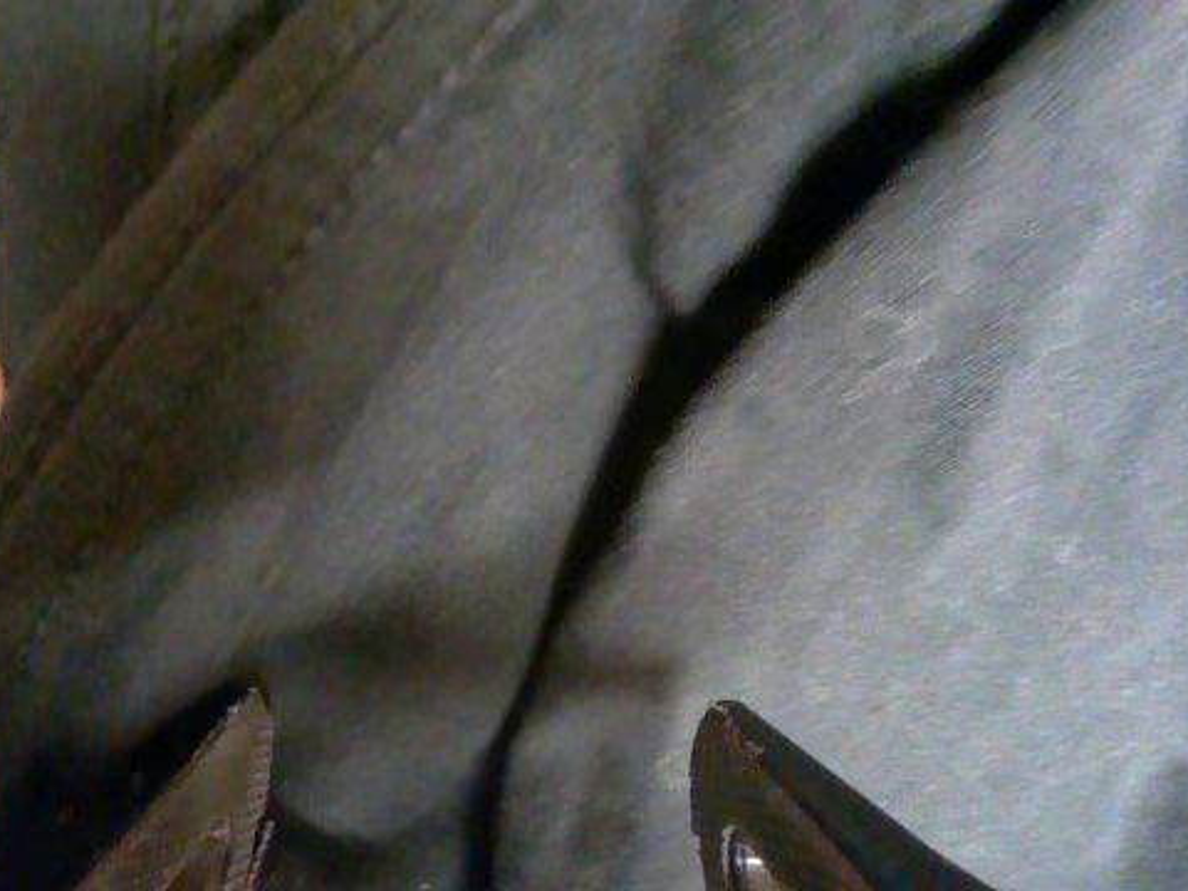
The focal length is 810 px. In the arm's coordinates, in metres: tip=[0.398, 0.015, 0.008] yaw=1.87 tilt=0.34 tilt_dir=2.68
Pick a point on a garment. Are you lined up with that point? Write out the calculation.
Garment: pixel (647, 360)
Spot straight below the gripper: (455, 674)
Error right in the picture ≈ 0.029 m
Error up in the picture ≈ 0.041 m
Picture right, in the arm's axes = (cos(yaw), sin(yaw)) = (cos(1.87), sin(1.87)) = (-0.295, 0.956)
Picture up, in the arm's axes = (-sin(yaw), cos(yaw)) = (-0.956, -0.295)
Move = error right × picture right + error up × picture up = 0.029 × (-0.295, 0.956) + 0.041 × (-0.956, -0.295) = (-0.048, 0.016) m
Goal = tip + move = (0.398, 0.015) + (-0.048, 0.016) = (0.350, 0.031) m
Length of the move = √((-0.048)² + 0.016²) = 0.051 m
Lined up (within 0.02 m)? 0.051 ≥ 0.02, so no
